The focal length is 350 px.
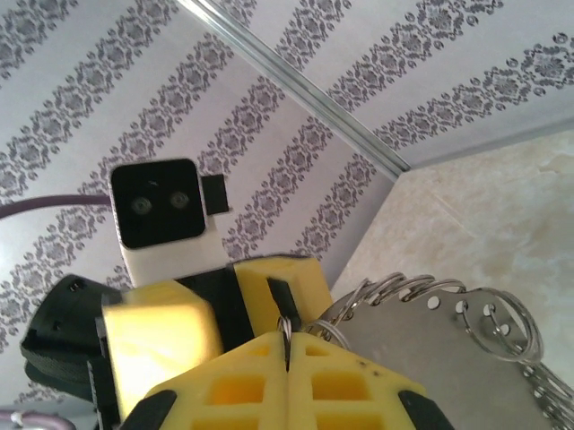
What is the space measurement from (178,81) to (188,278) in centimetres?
62.8

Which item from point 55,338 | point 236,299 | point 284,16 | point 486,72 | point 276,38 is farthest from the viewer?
point 276,38

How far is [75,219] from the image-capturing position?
63.9cm

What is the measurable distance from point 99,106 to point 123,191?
0.590 meters

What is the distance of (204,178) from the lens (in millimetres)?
189

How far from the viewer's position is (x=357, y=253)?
0.723 metres

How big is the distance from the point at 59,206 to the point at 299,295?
674 mm

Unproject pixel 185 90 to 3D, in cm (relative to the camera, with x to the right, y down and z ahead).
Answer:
(-20.4, -25.6, 70.2)

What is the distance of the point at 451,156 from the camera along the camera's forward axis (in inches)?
26.10

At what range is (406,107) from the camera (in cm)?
64.3

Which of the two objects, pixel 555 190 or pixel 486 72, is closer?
pixel 555 190

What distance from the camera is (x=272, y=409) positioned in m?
0.059

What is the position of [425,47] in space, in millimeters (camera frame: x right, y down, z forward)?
(200, -249, 506)

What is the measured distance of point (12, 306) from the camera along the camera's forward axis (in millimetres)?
608

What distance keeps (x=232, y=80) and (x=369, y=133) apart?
1.037ft

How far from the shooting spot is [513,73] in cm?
46.1

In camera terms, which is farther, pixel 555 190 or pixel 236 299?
pixel 555 190

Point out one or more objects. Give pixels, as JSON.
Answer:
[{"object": "keyring", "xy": [535, 336]}]
